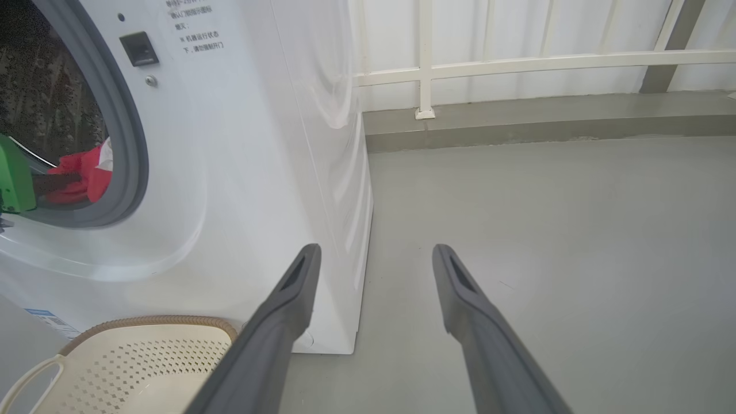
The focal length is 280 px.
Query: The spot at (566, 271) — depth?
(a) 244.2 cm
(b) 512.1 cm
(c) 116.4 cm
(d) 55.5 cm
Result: (d)
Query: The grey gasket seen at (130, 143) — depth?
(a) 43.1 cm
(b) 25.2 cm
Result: (b)
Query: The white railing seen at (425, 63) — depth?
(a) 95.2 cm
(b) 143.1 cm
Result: (a)
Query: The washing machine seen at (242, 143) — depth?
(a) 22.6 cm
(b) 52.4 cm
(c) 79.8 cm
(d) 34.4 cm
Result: (a)
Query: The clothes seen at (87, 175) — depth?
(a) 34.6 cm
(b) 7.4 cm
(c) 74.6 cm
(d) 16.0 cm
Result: (a)
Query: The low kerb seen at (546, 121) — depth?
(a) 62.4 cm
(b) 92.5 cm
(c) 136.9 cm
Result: (b)
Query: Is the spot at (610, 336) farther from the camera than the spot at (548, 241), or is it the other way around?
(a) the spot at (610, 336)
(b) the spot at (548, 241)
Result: (b)
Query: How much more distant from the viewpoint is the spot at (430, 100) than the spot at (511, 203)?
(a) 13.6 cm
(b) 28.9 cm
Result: (b)
